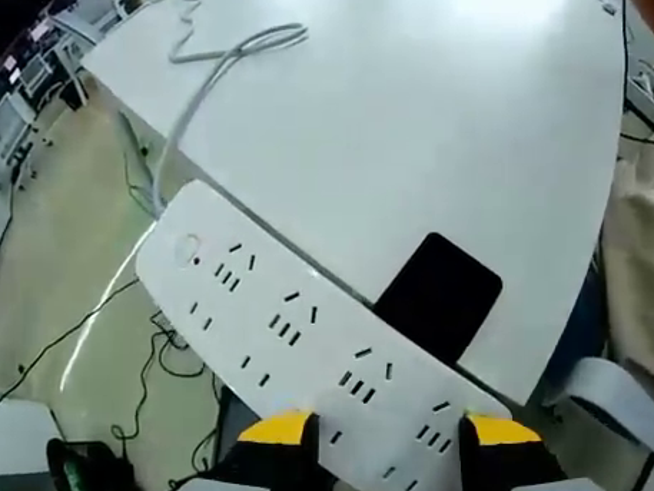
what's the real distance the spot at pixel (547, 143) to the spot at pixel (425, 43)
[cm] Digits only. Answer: 15.6
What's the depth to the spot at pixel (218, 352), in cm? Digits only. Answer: 13.6
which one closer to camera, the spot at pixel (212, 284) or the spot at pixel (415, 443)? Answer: spot at pixel (415, 443)
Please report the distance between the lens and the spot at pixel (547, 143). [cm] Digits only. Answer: 17.5
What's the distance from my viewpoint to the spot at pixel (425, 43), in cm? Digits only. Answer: 23.9
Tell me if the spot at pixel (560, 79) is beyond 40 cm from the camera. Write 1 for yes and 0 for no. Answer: 0
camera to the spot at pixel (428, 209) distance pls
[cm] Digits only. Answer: 16.2
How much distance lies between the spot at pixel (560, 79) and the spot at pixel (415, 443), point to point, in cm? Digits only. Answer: 35.4
